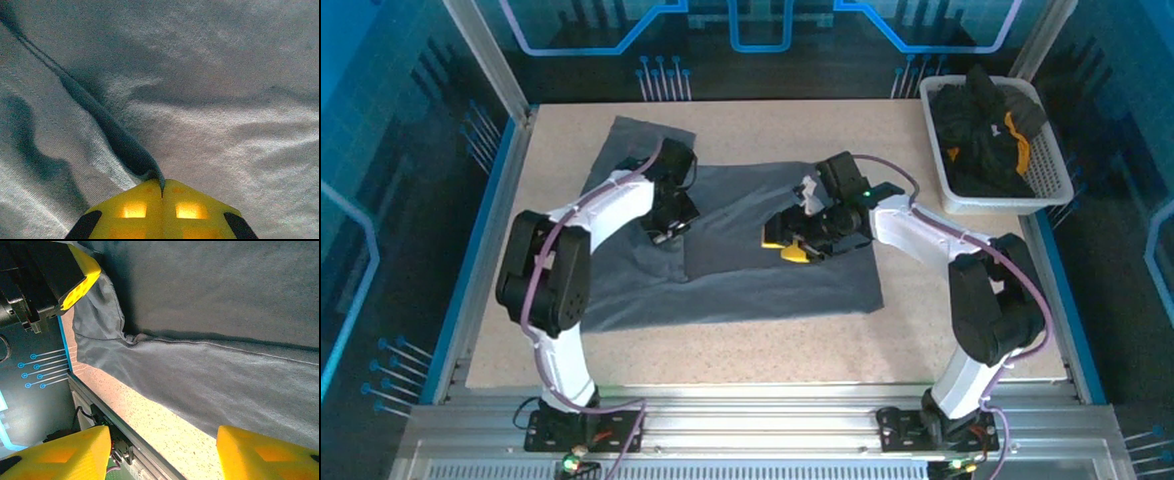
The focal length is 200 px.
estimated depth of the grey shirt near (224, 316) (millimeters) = 172
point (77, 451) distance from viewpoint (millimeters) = 66
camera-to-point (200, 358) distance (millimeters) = 208
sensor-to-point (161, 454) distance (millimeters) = 337
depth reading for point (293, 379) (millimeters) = 145
